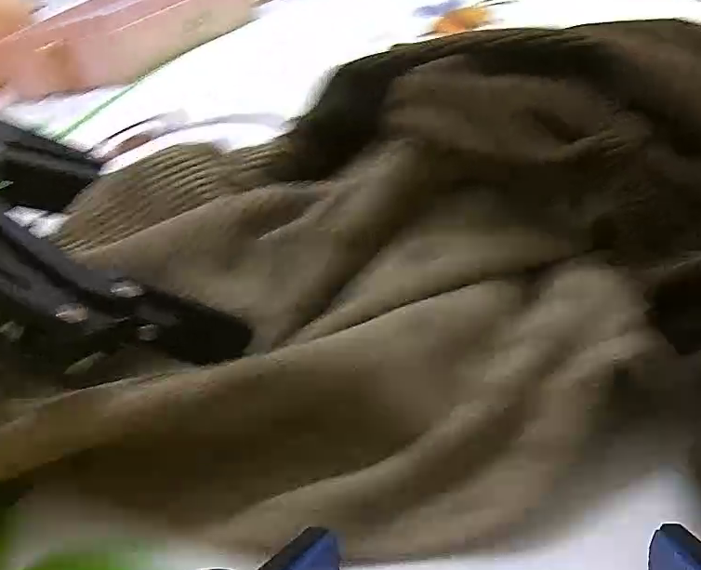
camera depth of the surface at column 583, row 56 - 19.0 cm
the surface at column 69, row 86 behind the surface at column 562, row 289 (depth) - 41.6 cm
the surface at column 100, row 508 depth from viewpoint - 18.5 cm
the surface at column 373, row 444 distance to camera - 17.3 cm
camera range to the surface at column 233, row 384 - 16.7 cm
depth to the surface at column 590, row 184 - 18.5 cm
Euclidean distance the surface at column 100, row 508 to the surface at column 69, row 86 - 52.1 cm
